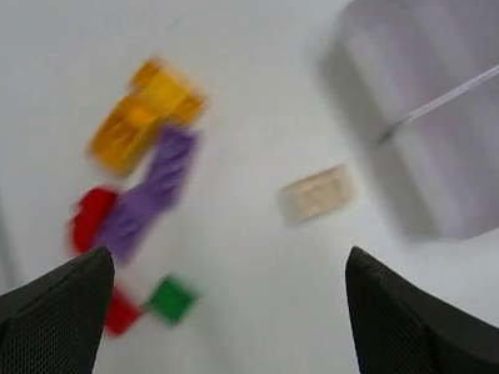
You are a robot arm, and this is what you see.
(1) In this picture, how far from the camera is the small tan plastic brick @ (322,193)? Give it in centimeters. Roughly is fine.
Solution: Around 41 cm
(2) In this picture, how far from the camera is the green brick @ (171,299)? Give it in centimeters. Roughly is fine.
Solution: Around 40 cm
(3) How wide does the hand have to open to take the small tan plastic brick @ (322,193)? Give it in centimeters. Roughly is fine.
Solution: Around 3 cm
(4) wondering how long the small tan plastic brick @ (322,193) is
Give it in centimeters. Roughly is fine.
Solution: Around 5 cm
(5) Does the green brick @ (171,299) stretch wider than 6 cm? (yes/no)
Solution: No
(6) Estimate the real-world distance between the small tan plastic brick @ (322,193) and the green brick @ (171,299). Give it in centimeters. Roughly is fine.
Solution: Around 15 cm
